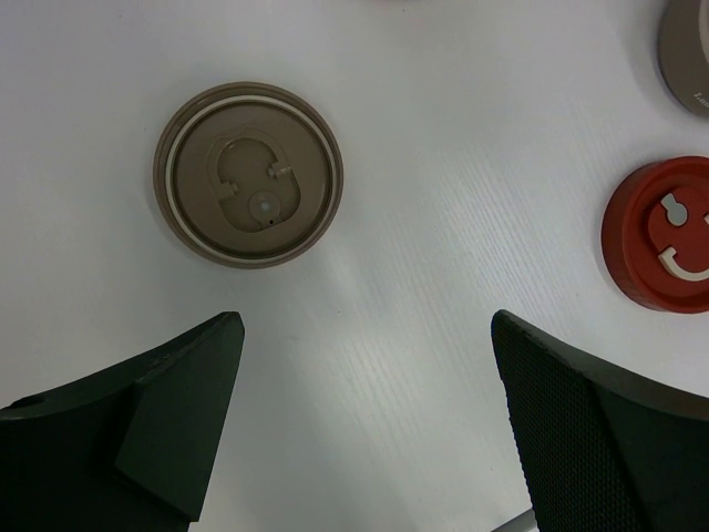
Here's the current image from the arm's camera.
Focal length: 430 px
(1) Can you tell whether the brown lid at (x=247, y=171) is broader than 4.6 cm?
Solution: Yes
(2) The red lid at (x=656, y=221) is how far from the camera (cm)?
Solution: ~30 cm
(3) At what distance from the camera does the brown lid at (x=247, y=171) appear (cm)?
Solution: ~27 cm
